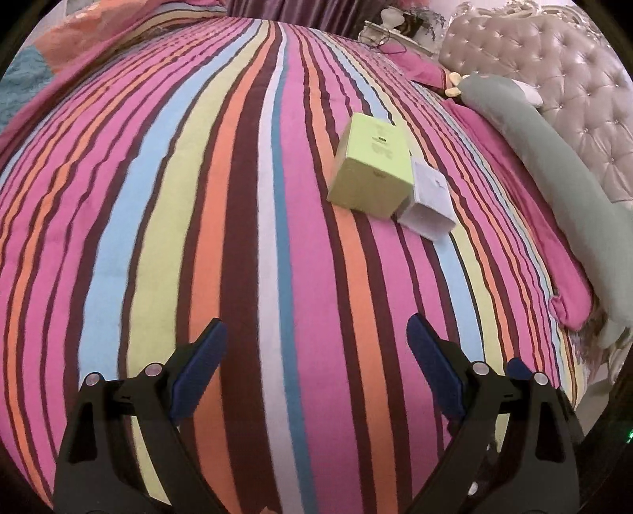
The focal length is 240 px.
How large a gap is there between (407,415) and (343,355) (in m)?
0.063

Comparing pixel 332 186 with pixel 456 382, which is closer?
pixel 456 382

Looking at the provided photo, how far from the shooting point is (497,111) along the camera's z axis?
396 millimetres

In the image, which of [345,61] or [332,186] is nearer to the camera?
[332,186]

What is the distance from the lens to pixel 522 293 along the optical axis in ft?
0.759

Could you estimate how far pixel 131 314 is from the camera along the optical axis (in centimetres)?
10.7

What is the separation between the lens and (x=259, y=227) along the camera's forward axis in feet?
0.527

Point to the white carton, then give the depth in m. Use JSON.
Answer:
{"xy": [429, 205], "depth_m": 0.182}

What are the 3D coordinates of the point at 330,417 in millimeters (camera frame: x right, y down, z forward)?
(8, 91, 116)

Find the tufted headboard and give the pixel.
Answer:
(554,78)

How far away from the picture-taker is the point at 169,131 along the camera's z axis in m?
0.180

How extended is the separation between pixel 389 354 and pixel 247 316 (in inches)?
3.67

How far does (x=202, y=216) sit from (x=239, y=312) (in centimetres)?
7.1

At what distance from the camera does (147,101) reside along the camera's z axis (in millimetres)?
193

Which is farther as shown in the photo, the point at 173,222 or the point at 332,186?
the point at 332,186

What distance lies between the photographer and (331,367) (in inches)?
5.16

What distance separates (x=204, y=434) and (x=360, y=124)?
24.5cm

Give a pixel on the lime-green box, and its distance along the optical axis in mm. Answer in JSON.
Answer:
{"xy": [372, 165], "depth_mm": 158}

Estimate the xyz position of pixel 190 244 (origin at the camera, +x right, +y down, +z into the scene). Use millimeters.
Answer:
(-79, -8, 140)

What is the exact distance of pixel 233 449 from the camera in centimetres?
9.2
